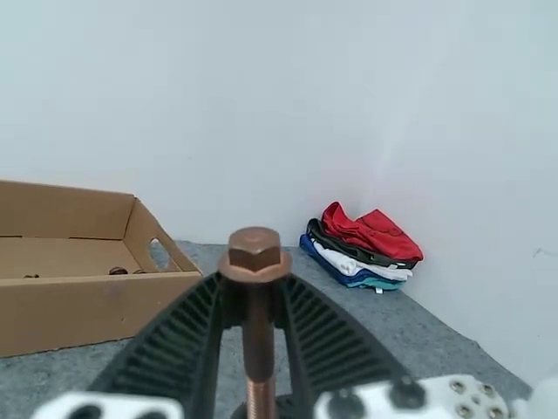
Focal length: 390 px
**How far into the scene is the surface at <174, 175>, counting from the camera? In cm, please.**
Around 55 cm.

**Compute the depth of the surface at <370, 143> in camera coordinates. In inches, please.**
30 in or so.

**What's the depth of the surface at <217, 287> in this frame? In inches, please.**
I'd estimate 5 in.

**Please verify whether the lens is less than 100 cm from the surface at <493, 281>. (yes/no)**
Yes

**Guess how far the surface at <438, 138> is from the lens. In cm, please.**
72 cm.

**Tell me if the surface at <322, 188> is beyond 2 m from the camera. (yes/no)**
No

